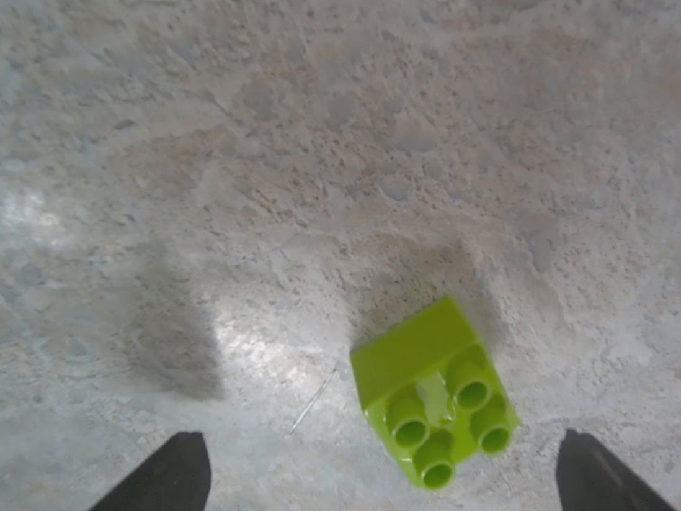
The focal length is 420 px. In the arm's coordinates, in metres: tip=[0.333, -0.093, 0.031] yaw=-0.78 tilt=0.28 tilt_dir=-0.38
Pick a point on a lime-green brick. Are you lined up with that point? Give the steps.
Lime-green brick: at (436, 408)
Where the gripper would land: (367, 383)
Offset right in the picture ≈ 0.012 m
Offset up in the picture ≈ 0.006 m (as if seen from straight overhead; perspective puts the point's pixel below the landing spot)
Picture right, in the arm's axes = (cos(yaw), sin(yaw)) = (cos(-0.78), sin(-0.78)) = (0.711, -0.703)
Picture up, in the arm's axes = (-sin(yaw), cos(yaw)) = (0.703, 0.711)
Move = offset right · picture right + offset up · picture up = 0.012 · (0.711, -0.703) + 0.006 · (0.703, 0.711) = (0.013, -0.004) m
New position = tip + move = (0.333, -0.093) + (0.013, -0.004) = (0.346, -0.097) m
Distance to move = √(0.013² + (-0.004)²) = 0.014 m
Lined up (within 0.02 m)? 0.014 < 0.02, so yes
